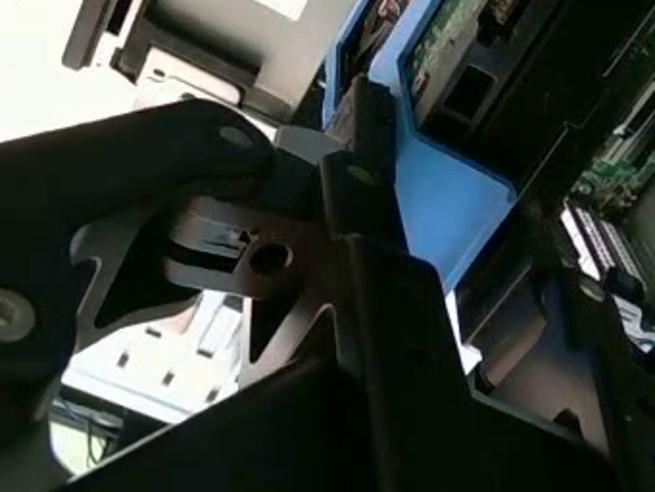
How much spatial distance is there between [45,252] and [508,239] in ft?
0.277

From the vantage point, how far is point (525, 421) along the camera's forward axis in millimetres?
88

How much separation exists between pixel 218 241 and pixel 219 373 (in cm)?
54.8

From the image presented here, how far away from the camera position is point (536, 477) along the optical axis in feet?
0.268

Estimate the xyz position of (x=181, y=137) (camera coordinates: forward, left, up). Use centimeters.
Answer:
(10.3, 1.9, 1.5)

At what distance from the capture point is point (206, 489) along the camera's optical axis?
6.6cm

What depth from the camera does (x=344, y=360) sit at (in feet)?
0.272

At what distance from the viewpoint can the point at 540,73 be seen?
0.420ft

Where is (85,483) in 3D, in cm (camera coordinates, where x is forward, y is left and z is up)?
(6.3, 1.9, -1.9)

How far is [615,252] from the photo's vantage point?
1.563 feet

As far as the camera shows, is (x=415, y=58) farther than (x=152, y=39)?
No

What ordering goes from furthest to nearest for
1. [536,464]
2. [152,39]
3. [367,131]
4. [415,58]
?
[152,39], [415,58], [367,131], [536,464]

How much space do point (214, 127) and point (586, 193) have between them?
0.459m

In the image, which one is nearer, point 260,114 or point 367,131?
point 367,131

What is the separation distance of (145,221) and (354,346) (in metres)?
0.032

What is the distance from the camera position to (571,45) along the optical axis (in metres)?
0.125

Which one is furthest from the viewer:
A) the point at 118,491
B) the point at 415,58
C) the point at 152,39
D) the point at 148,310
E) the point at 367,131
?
the point at 152,39

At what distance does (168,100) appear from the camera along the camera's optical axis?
1.115ft

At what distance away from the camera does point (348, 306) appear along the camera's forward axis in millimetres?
87

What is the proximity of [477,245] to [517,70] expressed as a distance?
0.106 ft

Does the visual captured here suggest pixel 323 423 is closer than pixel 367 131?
Yes

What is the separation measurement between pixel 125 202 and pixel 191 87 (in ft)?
0.844

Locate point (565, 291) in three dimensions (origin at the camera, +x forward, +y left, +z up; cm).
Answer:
(11.7, -3.7, -0.7)
